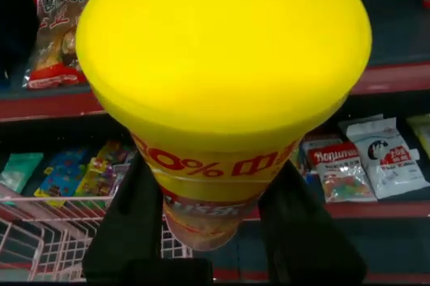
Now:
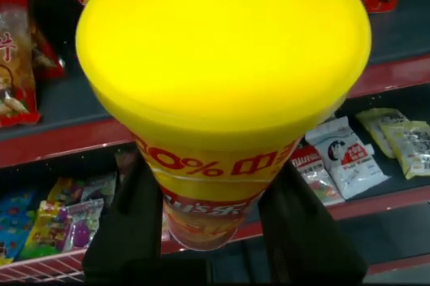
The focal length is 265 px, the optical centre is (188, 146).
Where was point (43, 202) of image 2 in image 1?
[93, 159]
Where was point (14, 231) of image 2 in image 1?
[68, 179]
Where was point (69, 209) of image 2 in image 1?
[115, 167]
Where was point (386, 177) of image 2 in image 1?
[428, 184]
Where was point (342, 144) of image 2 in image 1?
[385, 144]
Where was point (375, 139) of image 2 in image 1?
[424, 145]
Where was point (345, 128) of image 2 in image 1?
[392, 130]
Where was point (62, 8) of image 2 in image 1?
out of view
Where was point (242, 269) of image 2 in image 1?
[263, 252]
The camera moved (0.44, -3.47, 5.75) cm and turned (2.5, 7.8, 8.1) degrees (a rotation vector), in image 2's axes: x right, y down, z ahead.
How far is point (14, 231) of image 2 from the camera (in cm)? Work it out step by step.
Match in image 1: (68, 179)
Lens distortion: small
Corrected for the turn = (68, 179) rotated by (-2.5, -7.8, -8.1) degrees = (28, 214)
Shift in y = 214 − 231 = -17 px
Pixels from centre = 214 − 146 = 68 px
Depth = (focal length × move down − pixels from centre × move ahead) ÷ shift = (265 × (-3.47) − 68 × 5.75) ÷ (-17) = (-919.55 − 391) ÷ (-17) = -1310.55 ÷ (-17) = 77.1 cm
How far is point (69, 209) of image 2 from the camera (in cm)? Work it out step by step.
Match in image 1: (115, 167)
Lens distortion: small
Corrected for the turn = (115, 167) rotated by (-2.5, -7.8, -8.1) degrees = (79, 193)
Shift in y = 193 − 209 = -16 px
Pixels from centre = 193 − 146 = 47 px
Depth = (focal length × move down − pixels from centre × move ahead) ÷ shift = (265 × (-3.47) − 47 × 5.75) ÷ (-16) = (-919.55 − 270.25) ÷ (-16) = -1189.8 ÷ (-16) = 74.4 cm
